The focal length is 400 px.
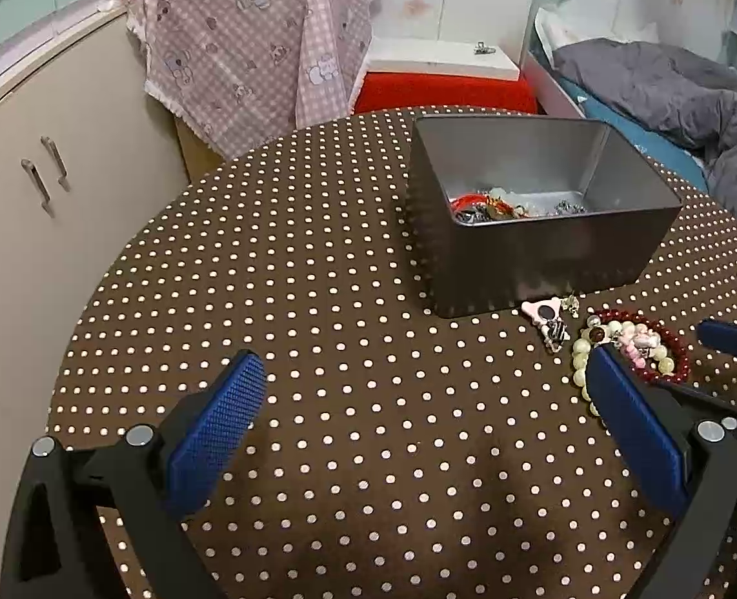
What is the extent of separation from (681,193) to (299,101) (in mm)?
786

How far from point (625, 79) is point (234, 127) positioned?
3.930 ft

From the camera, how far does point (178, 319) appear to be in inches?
8.05

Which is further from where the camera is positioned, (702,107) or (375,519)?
(702,107)

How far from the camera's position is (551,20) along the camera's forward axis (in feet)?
3.756

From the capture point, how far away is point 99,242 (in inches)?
28.59

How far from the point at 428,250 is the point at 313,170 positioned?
125 mm

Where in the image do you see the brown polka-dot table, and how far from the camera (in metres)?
[308, 291], 0.218 metres

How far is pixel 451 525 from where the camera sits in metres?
0.144

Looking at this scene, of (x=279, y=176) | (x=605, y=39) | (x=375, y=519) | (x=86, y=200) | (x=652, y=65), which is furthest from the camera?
(x=605, y=39)

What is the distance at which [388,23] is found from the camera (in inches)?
51.29

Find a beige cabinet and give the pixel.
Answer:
[4,240]

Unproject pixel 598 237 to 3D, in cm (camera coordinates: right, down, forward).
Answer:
(11.3, -2.8, 17.2)

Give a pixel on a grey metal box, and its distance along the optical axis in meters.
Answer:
(560, 252), 0.177 meters

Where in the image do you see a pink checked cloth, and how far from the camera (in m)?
(244, 32), 0.734 m

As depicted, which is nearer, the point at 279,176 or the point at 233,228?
the point at 233,228

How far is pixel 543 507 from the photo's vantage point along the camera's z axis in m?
0.145

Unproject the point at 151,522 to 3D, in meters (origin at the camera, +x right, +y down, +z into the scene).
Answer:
(-0.038, 0.039, 0.053)

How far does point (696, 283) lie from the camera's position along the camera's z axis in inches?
8.40

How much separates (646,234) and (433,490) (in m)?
0.170

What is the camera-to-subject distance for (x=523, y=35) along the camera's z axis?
4.256ft
